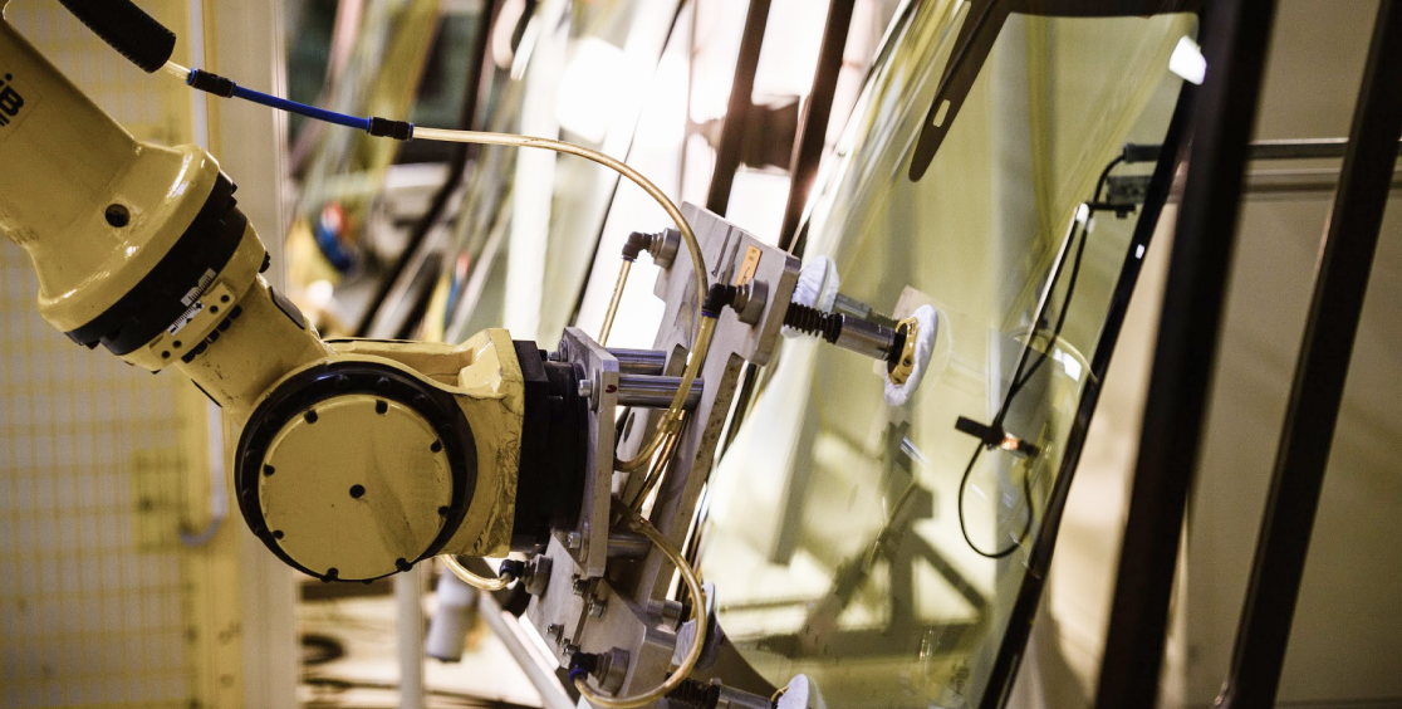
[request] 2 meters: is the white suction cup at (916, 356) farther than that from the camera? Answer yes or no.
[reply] no
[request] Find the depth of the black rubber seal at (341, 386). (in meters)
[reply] about 0.950 meters
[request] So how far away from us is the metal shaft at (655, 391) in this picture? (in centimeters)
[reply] about 101.9 centimeters
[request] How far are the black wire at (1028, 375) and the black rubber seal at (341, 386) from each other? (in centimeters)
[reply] about 58.4 centimeters
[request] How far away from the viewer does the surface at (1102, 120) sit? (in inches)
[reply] about 38.9 inches
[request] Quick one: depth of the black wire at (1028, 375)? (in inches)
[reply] about 39.6 inches
